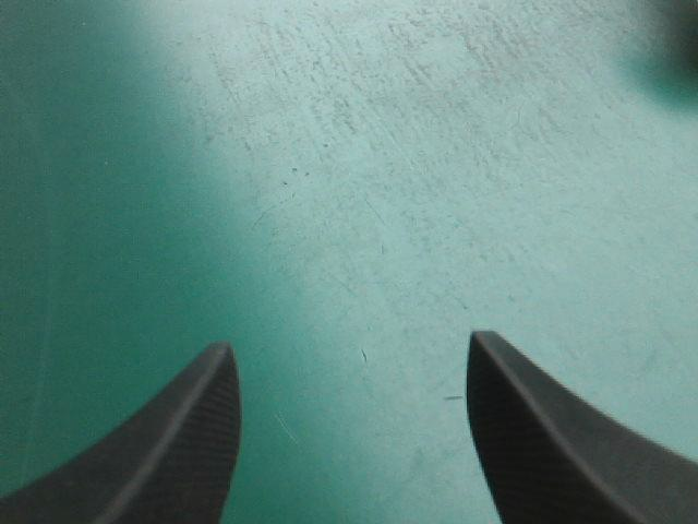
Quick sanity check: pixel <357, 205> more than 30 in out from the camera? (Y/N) N
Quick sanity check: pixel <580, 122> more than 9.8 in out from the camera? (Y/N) Y
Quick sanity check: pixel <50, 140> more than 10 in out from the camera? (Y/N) Y
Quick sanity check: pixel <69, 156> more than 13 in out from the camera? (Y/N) Y
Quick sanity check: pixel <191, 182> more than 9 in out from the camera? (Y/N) Y
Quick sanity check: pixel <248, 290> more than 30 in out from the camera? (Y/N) N
